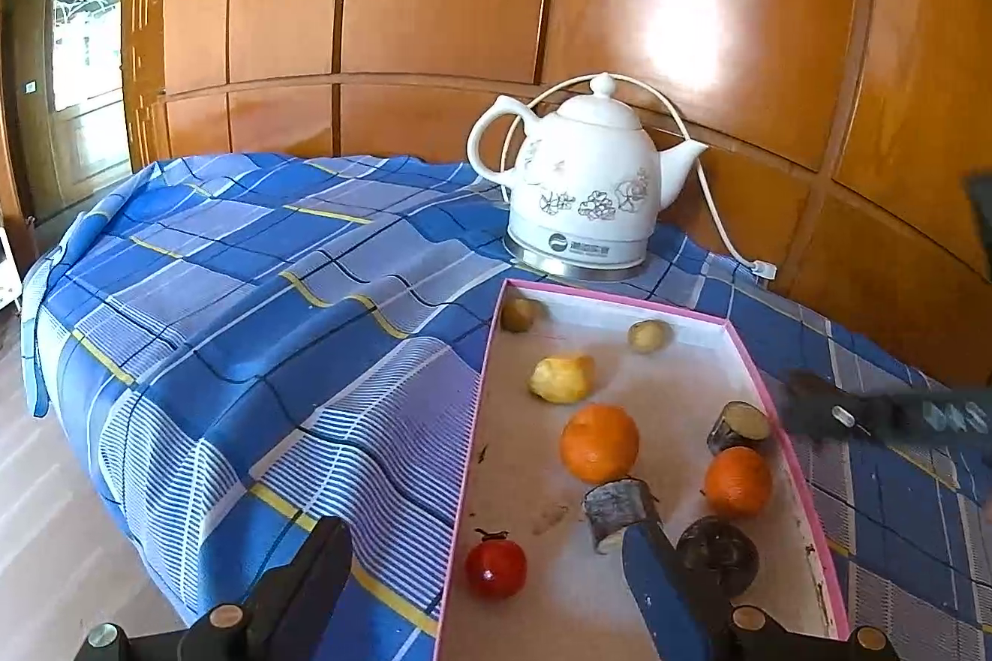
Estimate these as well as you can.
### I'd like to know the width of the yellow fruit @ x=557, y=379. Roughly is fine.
4 centimetres.

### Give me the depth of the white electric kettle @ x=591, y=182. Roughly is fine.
37 centimetres.

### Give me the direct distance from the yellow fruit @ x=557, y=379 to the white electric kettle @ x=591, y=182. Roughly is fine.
21 centimetres.

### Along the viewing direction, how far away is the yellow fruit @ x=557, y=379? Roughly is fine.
27 centimetres.

